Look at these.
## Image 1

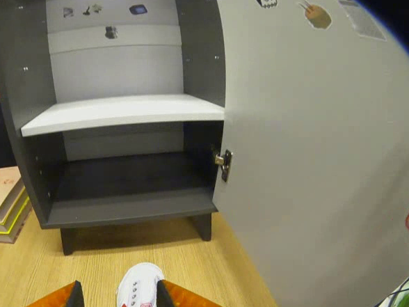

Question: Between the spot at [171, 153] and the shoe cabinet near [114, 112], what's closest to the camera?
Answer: The shoe cabinet near [114, 112]

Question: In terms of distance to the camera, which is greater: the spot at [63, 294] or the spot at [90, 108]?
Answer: The spot at [90, 108]

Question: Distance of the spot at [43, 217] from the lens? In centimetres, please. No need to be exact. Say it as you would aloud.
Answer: Thirty centimetres

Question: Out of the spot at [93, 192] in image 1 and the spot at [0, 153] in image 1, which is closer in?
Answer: The spot at [93, 192] in image 1

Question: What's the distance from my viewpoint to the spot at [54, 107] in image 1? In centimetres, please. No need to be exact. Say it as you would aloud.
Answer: Forty-two centimetres

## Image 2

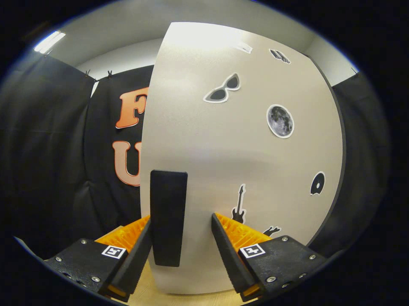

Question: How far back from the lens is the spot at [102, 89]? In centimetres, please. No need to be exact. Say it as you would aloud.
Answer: Seventy-seven centimetres

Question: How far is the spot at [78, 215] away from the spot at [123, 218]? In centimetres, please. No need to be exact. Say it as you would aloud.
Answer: Thirty-two centimetres

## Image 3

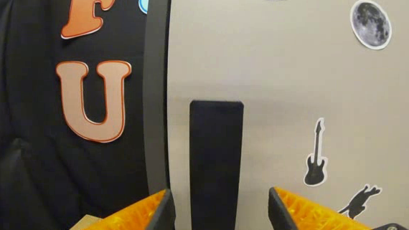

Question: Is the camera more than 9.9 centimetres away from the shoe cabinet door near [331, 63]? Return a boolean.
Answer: True

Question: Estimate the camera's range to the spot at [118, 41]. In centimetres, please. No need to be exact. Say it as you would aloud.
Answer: Sixty-six centimetres

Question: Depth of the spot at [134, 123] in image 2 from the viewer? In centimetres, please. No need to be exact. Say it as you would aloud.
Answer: Seventy-four centimetres

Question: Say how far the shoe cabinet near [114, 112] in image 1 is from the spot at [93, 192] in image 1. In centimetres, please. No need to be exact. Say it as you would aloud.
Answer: Twenty-one centimetres

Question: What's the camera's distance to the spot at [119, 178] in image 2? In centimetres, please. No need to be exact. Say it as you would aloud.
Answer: Seventy-one centimetres

